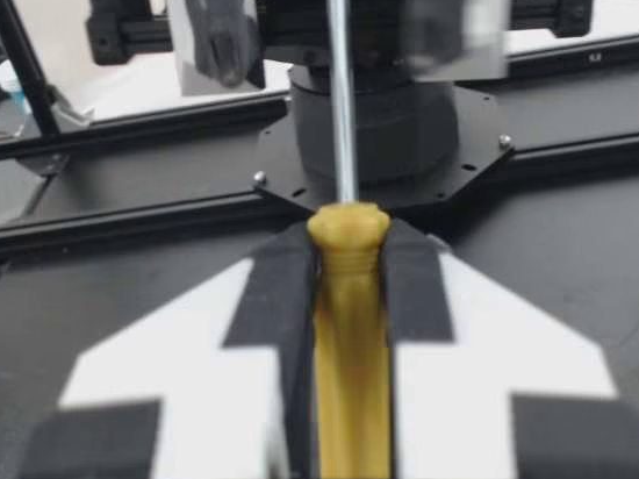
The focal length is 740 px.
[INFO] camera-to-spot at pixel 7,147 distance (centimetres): 74.3
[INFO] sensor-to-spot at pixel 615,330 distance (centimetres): 43.1
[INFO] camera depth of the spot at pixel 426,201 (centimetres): 52.9
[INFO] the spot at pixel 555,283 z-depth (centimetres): 47.2
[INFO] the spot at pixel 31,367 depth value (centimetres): 48.8
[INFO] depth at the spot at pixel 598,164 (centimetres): 57.4
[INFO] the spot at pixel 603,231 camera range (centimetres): 50.9
